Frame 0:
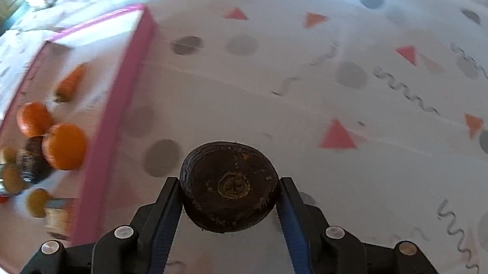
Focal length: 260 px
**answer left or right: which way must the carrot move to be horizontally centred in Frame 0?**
Right

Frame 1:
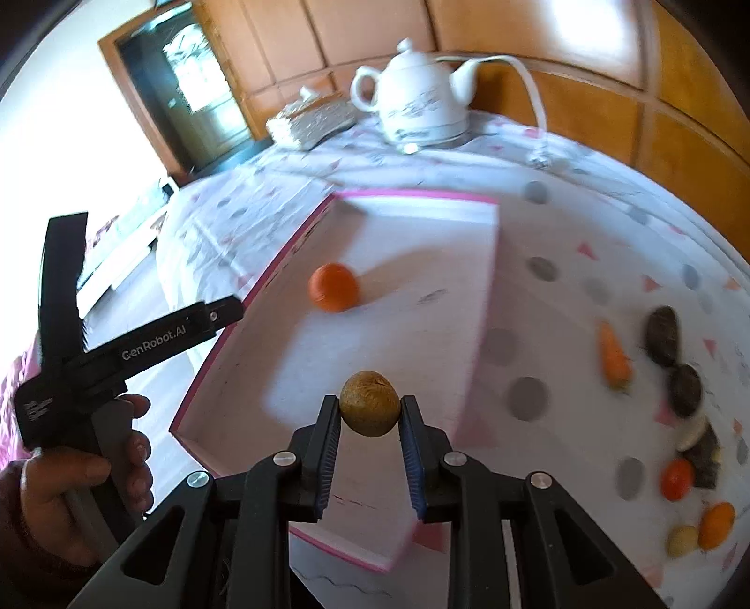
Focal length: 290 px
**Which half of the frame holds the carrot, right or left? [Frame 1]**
Right

